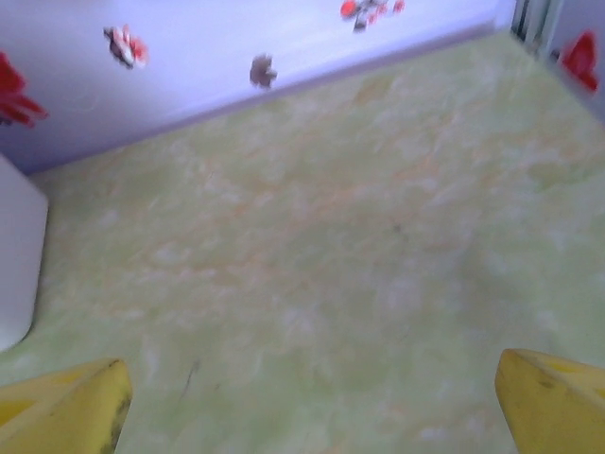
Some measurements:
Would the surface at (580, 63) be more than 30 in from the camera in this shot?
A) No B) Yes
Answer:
A) No
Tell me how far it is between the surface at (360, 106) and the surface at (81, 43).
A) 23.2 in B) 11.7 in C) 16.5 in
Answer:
B) 11.7 in
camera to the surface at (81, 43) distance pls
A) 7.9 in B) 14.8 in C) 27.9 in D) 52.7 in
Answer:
B) 14.8 in
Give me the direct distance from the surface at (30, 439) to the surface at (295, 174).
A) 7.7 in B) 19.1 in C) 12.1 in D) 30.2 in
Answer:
C) 12.1 in
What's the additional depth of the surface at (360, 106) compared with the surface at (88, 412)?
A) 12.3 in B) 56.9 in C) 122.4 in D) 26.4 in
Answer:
A) 12.3 in
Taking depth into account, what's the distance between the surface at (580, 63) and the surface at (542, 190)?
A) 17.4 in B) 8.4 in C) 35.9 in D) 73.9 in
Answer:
B) 8.4 in
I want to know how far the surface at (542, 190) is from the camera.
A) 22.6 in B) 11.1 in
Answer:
B) 11.1 in
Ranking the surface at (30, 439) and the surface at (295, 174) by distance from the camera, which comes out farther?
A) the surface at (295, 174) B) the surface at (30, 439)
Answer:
A) the surface at (295, 174)
